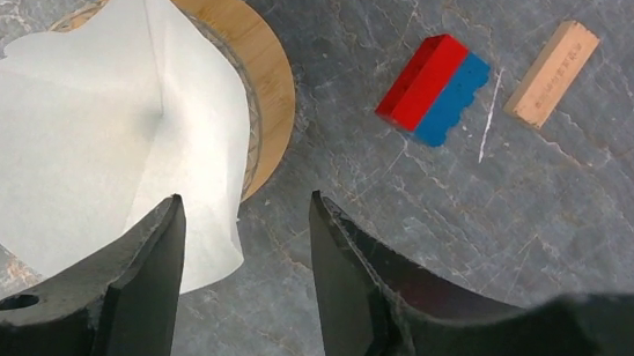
Prompt: What's the minimum gripper opening that fits around the small wooden block located at 569,47? In cm, please.
Response: About 2.7 centimeters across.

Prompt: What's the biggest dimension of the small wooden block located at 569,47? In cm, please.
Response: Best guess, 7.5 centimeters.

